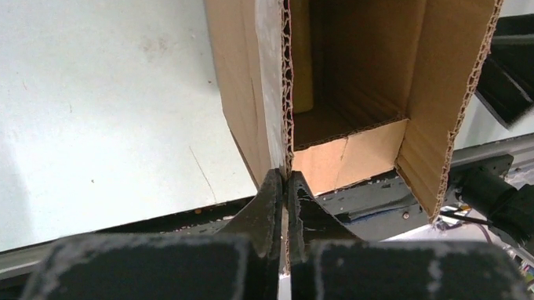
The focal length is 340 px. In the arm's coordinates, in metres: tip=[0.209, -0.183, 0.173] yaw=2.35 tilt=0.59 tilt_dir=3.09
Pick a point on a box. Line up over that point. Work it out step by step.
Box: at (352, 26)
Spot straight below the gripper: (258, 141)
Gap right in the image ~ 0.106 m
Gap up in the image ~ 0.037 m
Image right, in the arm's axes = (cos(yaw), sin(yaw)) = (cos(2.35), sin(2.35)) = (-0.703, 0.711)
Image up, in the arm's axes = (-sin(yaw), cos(yaw)) = (-0.711, -0.703)
Move = gap right * image right + gap up * image up = 0.106 * (-0.703, 0.711) + 0.037 * (-0.711, -0.703) = (-0.101, 0.049) m
Target = tip + move = (0.209, -0.183) + (-0.101, 0.049) = (0.108, -0.134) m
Distance to move = sqrt((-0.101)**2 + 0.049**2) = 0.112 m
Already lined up (within 0.02 m)? 0.112 >= 0.02, so no
